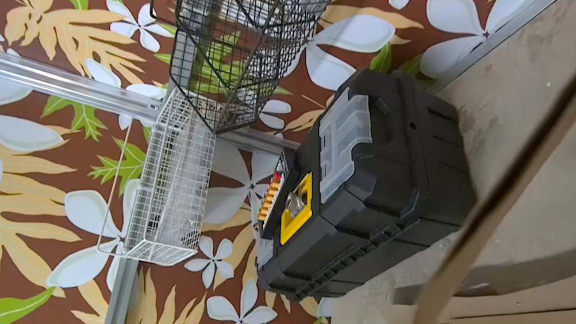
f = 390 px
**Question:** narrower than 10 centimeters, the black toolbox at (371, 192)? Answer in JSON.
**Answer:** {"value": false}

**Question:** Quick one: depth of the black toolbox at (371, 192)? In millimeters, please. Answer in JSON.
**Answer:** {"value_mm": 439}

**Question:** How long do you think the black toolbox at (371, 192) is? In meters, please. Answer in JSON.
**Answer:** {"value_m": 0.412}

